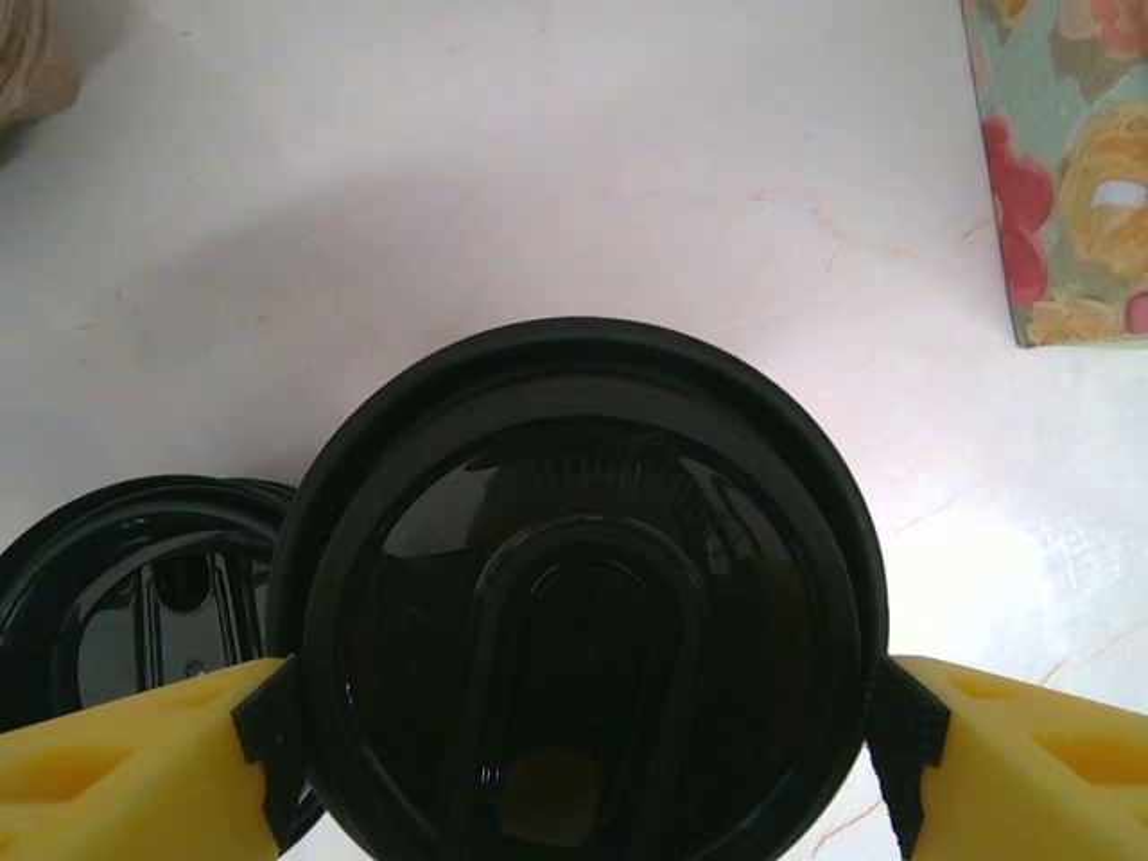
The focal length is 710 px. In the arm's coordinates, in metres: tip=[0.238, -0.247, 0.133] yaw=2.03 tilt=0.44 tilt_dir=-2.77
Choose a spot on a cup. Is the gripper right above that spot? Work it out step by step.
Cup: pixel (574, 626)
Spot straight below the gripper: (586, 692)
Gap right in the picture ~ -0.001 m
Gap up in the picture ~ 0.009 m
Picture right, in the arm's axes = (cos(yaw), sin(yaw)) = (cos(2.03), sin(2.03)) = (-0.443, 0.896)
Picture up, in the arm's axes = (-sin(yaw), cos(yaw)) = (-0.896, -0.443)
Move = gap right * picture right + gap up * picture up = -0.001 * (-0.443, 0.896) + 0.009 * (-0.896, -0.443) = (-0.008, -0.005) m
Target = tip + move = (0.238, -0.247) + (-0.008, -0.005) = (0.230, -0.252) m
Distance to move = sqrt((-0.008)**2 + (-0.005)**2) = 0.009 m
Lined up (within 0.02 m)? 0.009 < 0.02, so yes
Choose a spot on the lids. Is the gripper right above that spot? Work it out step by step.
Lids: pixel (128, 594)
Spot straight below the gripper: (586, 692)
Gap right in the picture ~ -0.106 m
Gap up in the picture ~ -0.004 m
Picture right, in the arm's axes = (cos(yaw), sin(yaw)) = (cos(2.03), sin(2.03)) = (-0.443, 0.896)
Picture up, in the arm's axes = (-sin(yaw), cos(yaw)) = (-0.896, -0.443)
Move = gap right * picture right + gap up * picture up = -0.106 * (-0.443, 0.896) + (-0.004) * (-0.896, -0.443) = (0.051, -0.093) m
Target = tip + move = (0.238, -0.247) + (0.051, -0.093) = (0.289, -0.340) m
Distance to move = sqrt(0.051**2 + (-0.093)**2) = 0.106 m
Lined up (within 0.02 m)? 0.106 >= 0.02, so no
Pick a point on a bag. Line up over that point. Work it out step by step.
Bag: pixel (1077, 164)
Spot straight below the gripper: (586, 692)
Gap right in the picture ~ 0.127 m
Gap up in the picture ~ 0.098 m
Picture right, in the arm's axes = (cos(yaw), sin(yaw)) = (cos(2.03), sin(2.03)) = (-0.443, 0.896)
Picture up, in the arm's axes = (-sin(yaw), cos(yaw)) = (-0.896, -0.443)
Move = gap right * picture right + gap up * picture up = 0.127 * (-0.443, 0.896) + 0.098 * (-0.896, -0.443) = (-0.144, 0.070) m
Target = tip + move = (0.238, -0.247) + (-0.144, 0.070) = (0.094, -0.177) m
Distance to move = sqrt((-0.144)**2 + 0.070**2) = 0.160 m
Lined up to begin with (within 0.02 m)? 0.160 >= 0.02, so no
